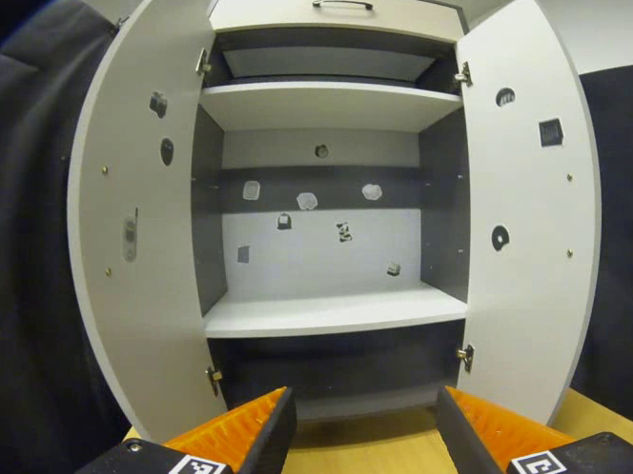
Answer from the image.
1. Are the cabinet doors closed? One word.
No
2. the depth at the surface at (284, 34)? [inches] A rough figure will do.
19 in
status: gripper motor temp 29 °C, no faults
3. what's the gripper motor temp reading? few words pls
29 °C
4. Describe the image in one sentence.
A wide-angle view from between two orange gripper fingers shows an open white cabinet with dark inner sides, shelves, and small stickers or patches on its doors and back.
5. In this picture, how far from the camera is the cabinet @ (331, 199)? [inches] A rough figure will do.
29 in
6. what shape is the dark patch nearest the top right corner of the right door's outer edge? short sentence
It is roughly square.
